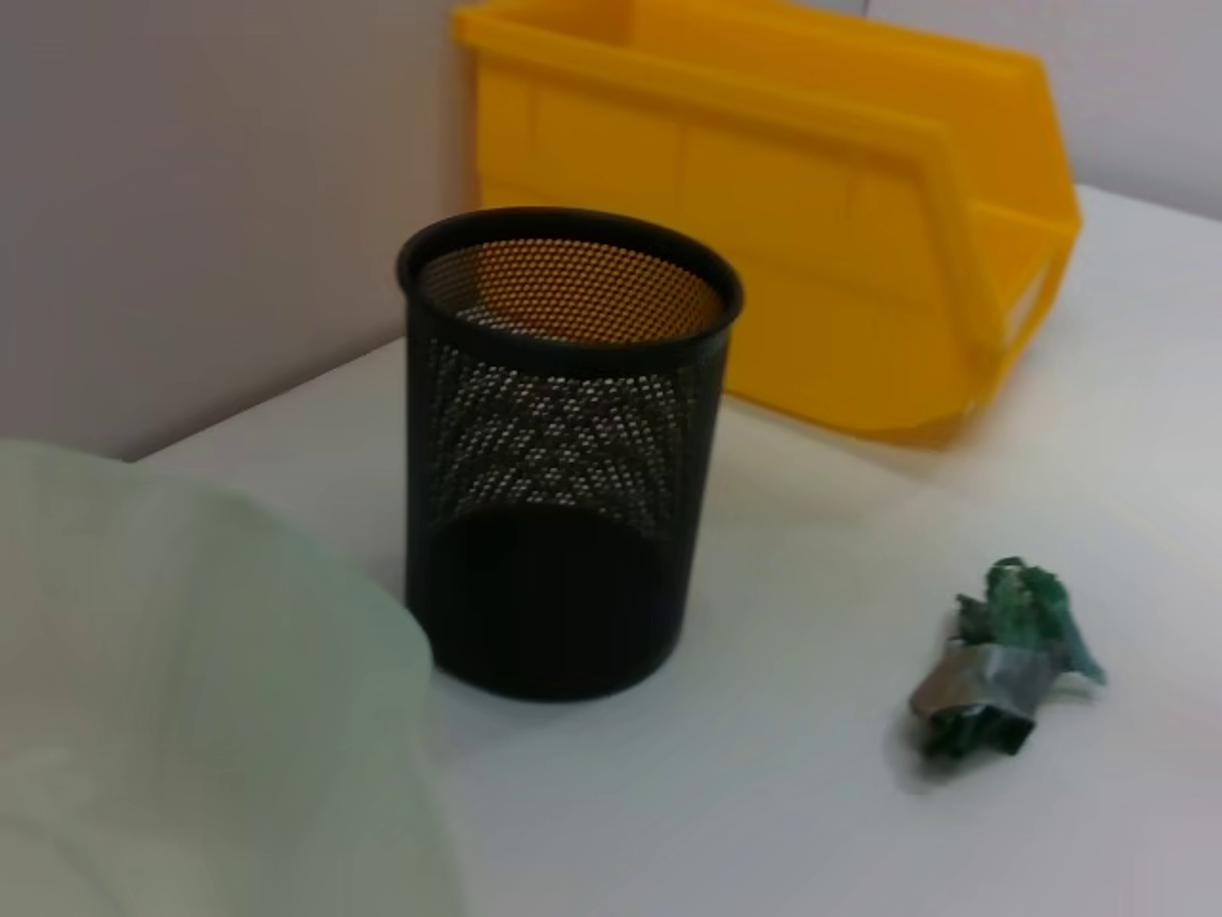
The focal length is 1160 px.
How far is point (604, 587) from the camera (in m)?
0.288
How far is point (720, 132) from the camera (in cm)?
39.0
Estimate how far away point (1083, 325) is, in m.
0.539
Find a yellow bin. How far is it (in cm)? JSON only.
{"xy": [875, 170], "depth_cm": 36.9}
